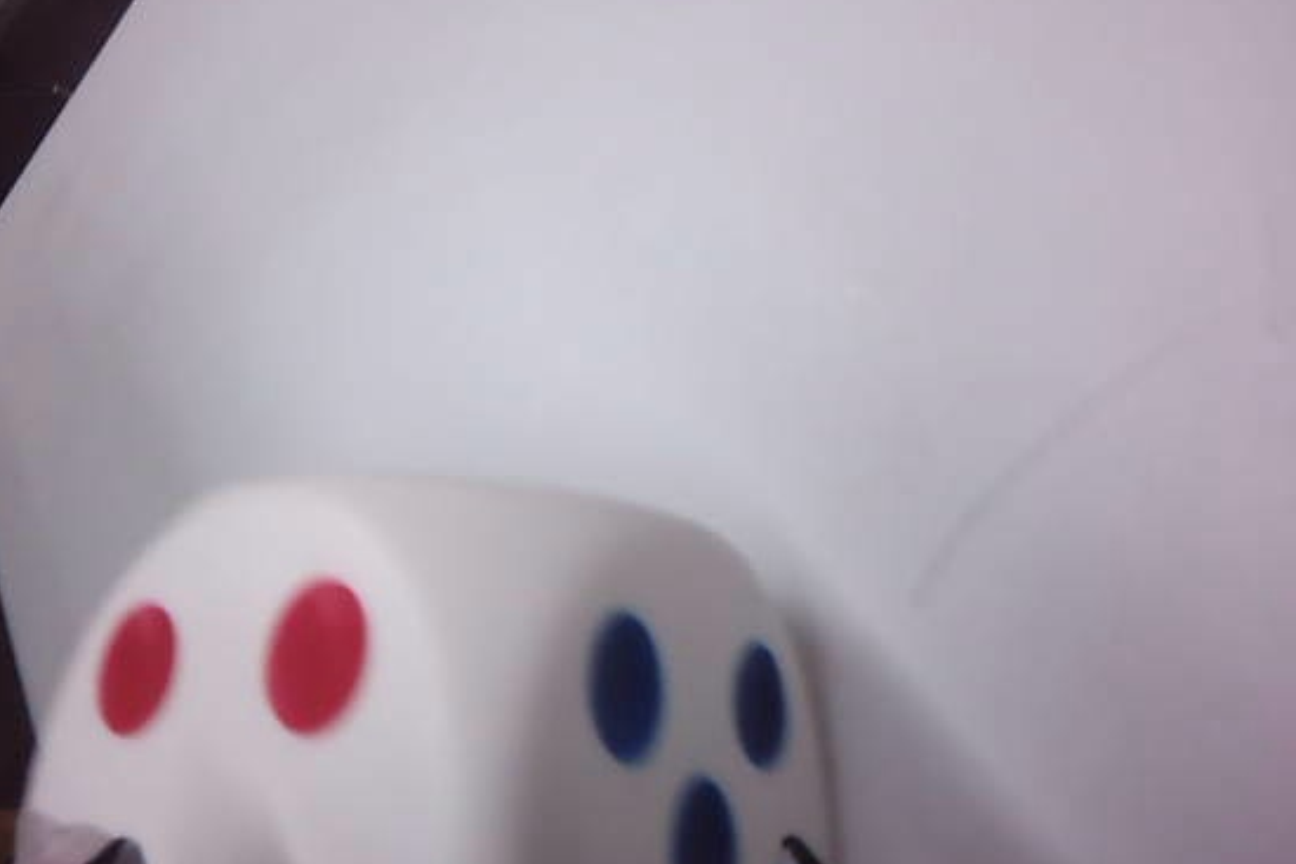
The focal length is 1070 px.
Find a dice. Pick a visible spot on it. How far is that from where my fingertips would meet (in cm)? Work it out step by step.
Where the fingertips would meet: at (455, 851), depth ≈ 9.6 cm
Dice: at (430, 742), depth ≈ 10.5 cm
Ahead = object depth - fingertip depth = 10.5 - 9.6 = 0.9 cm
Right of the fingertips ≈ -0.3 cm
Down from the fingertips ≈ -0.7 cm
Distance = √(ahead² + right² + down²) = √(0.9² + (-0.3)² + (-0.7)²) = 1.2 cm
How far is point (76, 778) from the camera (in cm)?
13.6
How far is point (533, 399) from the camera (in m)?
0.219
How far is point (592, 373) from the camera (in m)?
0.211
